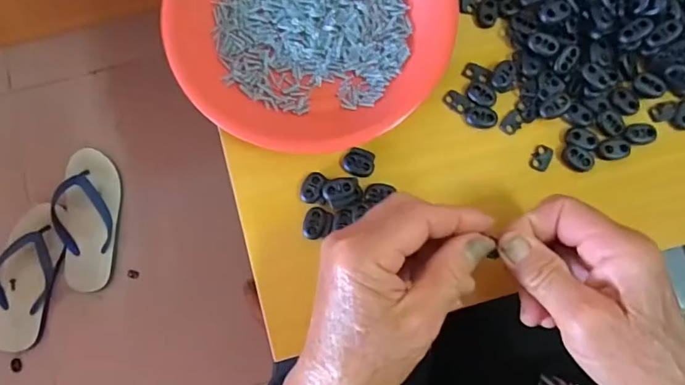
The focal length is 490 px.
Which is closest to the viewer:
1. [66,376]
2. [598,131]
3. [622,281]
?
[622,281]

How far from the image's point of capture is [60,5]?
0.81 metres

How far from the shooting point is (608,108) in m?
0.34

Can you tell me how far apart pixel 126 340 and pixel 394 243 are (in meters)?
0.71

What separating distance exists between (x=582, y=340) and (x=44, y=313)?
0.82 metres

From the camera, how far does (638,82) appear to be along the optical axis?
13.26 inches

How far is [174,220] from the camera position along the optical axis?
840 mm

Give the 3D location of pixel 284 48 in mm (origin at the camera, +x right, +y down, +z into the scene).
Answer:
(-41, -102, 348)

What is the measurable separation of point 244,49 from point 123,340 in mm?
636

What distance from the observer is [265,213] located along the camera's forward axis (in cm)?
33.7

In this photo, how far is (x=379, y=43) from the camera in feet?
1.14

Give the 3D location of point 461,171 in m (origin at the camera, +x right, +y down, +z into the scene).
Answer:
(0.083, -0.014, 0.342)

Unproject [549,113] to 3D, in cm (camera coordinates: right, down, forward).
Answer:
(14.2, -5.4, 33.8)

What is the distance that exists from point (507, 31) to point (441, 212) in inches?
6.70

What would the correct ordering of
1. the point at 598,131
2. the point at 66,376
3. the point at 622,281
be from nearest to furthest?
the point at 622,281 → the point at 598,131 → the point at 66,376

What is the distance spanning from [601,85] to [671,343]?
0.18m

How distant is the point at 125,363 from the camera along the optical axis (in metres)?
0.80

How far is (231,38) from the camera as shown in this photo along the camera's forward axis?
351 millimetres

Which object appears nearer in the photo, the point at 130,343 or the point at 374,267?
the point at 374,267

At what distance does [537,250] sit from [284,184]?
0.549ft

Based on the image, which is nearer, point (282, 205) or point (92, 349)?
point (282, 205)

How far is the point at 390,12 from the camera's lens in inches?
13.86

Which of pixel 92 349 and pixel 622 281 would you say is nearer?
pixel 622 281
